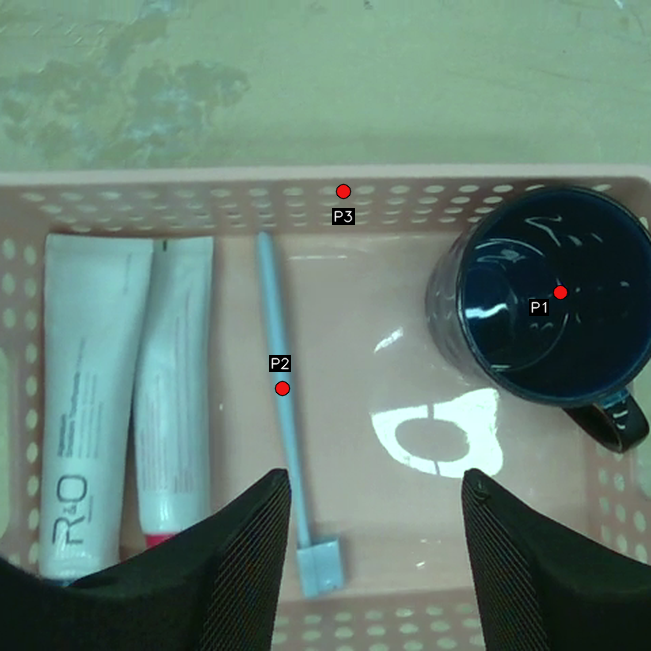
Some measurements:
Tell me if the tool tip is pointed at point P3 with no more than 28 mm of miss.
yes
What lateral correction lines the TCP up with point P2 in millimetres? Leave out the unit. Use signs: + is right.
-48
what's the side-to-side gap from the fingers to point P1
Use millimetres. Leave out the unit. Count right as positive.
+95
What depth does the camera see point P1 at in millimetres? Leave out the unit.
305
